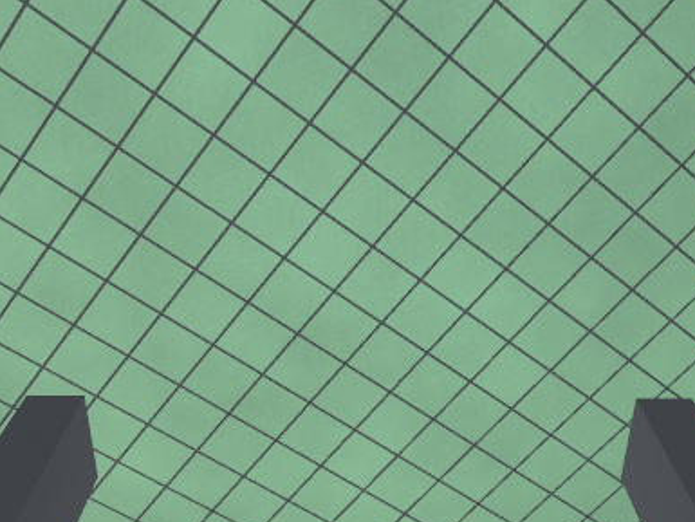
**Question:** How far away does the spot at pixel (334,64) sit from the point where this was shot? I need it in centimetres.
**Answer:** 16.4 centimetres

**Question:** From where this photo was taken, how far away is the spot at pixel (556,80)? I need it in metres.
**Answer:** 0.167 metres

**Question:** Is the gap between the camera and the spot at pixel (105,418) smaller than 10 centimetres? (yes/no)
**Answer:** no

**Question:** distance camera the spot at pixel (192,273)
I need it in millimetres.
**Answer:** 184 millimetres

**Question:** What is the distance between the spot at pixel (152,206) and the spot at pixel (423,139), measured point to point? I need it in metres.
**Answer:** 0.063 metres

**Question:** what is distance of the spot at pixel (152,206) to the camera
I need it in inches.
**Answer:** 6.9 inches

